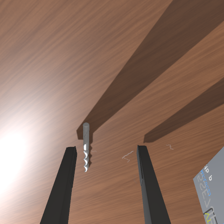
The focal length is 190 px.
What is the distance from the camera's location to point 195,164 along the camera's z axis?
0.529 ft

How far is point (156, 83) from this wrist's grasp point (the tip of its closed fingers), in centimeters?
6.2

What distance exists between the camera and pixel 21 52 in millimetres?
96

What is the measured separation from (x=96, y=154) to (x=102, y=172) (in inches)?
1.11

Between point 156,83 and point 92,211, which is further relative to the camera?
point 92,211

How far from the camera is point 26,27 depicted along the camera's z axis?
3.43 inches

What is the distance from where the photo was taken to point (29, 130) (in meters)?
0.135

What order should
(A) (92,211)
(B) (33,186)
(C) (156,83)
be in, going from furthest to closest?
(A) (92,211) > (B) (33,186) > (C) (156,83)

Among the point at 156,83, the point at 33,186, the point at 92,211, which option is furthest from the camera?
the point at 92,211

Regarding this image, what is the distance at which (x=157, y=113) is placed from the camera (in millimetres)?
121

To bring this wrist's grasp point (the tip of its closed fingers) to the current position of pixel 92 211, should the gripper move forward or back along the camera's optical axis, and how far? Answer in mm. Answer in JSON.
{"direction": "forward", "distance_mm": 97}

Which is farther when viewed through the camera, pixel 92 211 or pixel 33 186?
pixel 92 211

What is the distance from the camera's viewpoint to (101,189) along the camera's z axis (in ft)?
0.642

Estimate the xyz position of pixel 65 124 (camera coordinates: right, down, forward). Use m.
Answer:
(-0.031, 0.008, 0.130)

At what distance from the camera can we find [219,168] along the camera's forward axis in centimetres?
14.4

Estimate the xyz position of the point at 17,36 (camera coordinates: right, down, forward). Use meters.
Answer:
(-0.042, -0.034, 0.090)

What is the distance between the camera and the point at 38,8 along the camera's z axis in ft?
0.268

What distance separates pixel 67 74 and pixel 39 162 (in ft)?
0.307

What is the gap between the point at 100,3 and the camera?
0.079 metres

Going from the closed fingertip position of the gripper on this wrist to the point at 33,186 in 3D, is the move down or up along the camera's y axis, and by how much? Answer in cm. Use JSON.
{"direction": "down", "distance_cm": 4.5}

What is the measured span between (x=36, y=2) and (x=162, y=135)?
106mm

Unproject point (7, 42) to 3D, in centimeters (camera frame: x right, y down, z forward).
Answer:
(-4.8, -3.2, 9.3)

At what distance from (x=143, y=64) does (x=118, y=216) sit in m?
0.219

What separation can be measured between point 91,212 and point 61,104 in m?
0.177

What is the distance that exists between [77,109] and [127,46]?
5.0cm
